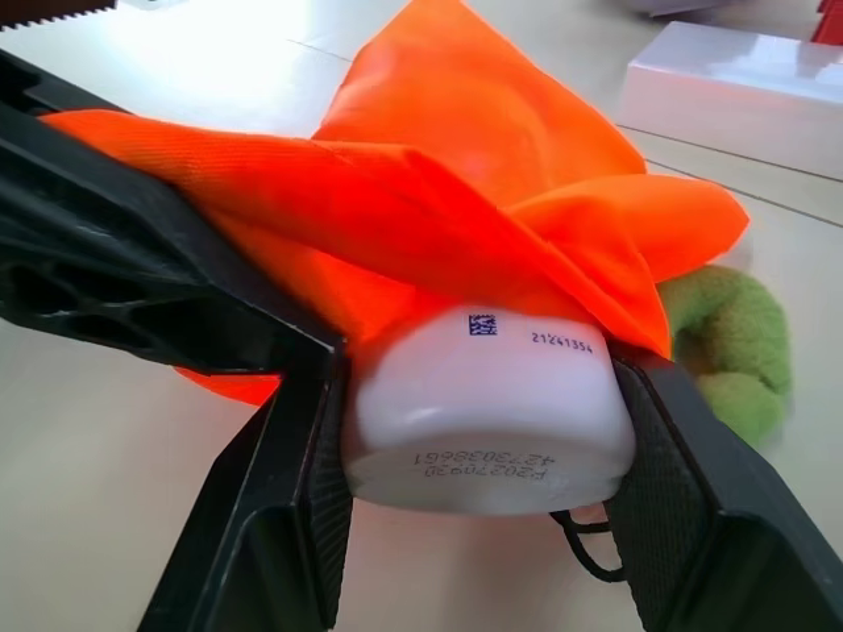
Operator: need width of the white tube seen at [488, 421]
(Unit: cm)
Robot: 4.0 cm
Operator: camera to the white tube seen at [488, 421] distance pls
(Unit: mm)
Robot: 67 mm
